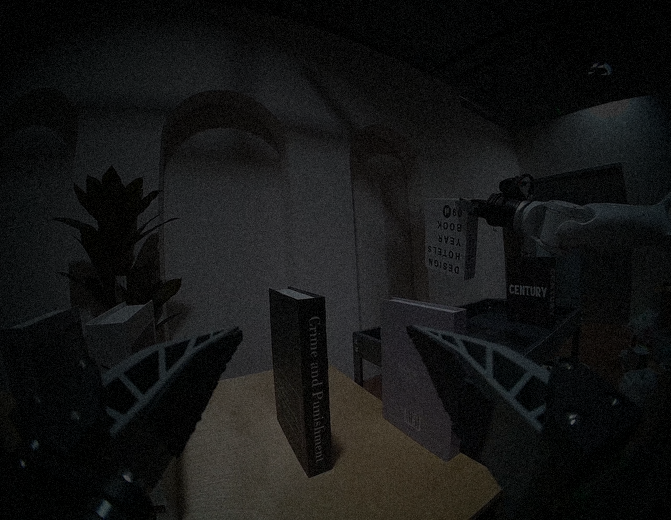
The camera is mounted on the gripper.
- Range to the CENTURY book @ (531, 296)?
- 74 centimetres.
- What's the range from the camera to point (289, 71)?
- 172 centimetres.
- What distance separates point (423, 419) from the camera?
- 38 centimetres.
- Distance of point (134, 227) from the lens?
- 123 centimetres.
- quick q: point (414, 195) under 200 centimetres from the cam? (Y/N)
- N.
